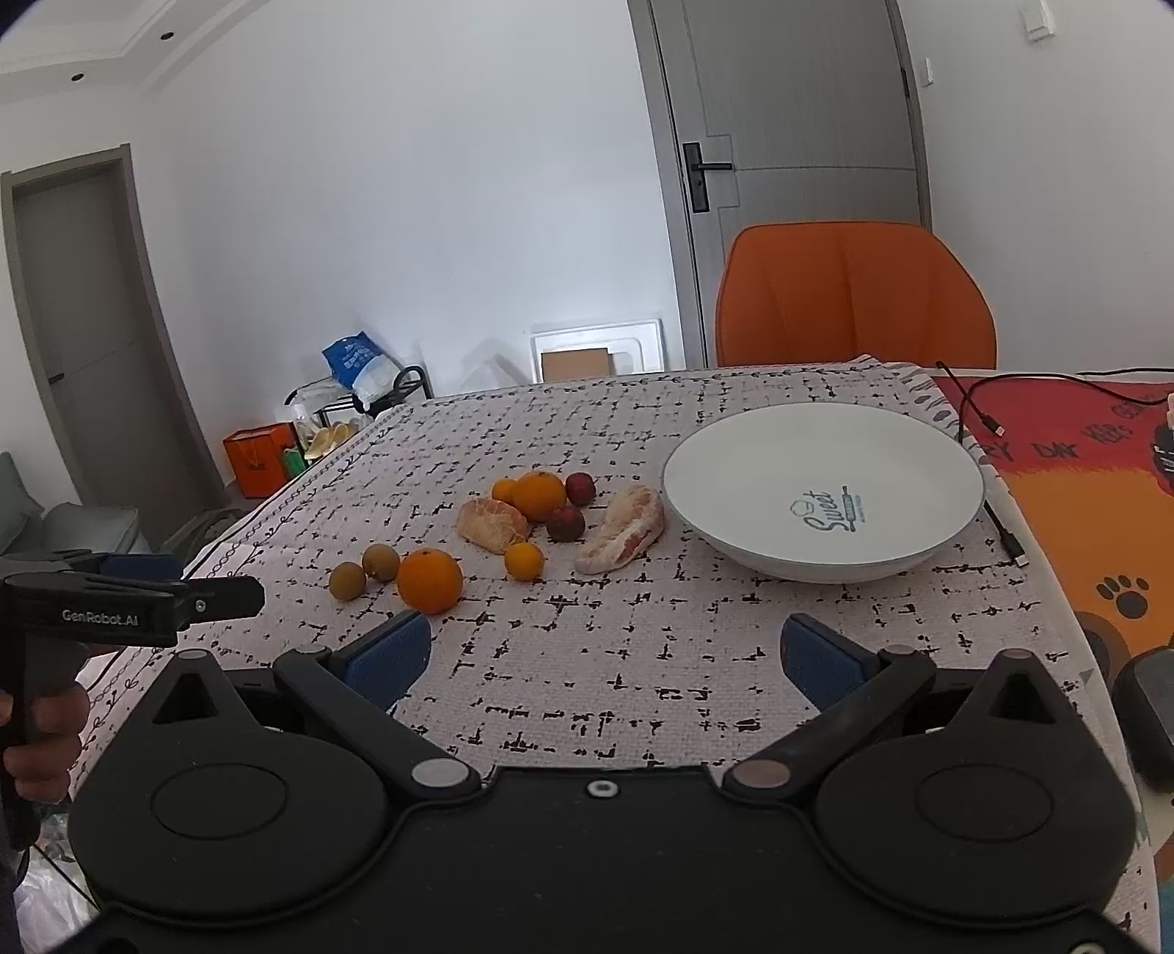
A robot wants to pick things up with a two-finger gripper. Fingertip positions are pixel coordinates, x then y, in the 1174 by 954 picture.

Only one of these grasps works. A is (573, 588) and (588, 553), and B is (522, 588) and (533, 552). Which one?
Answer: B

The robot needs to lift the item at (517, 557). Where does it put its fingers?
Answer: [[495, 552], [568, 583]]

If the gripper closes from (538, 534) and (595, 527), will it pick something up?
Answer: Yes

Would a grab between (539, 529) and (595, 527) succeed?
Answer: Yes

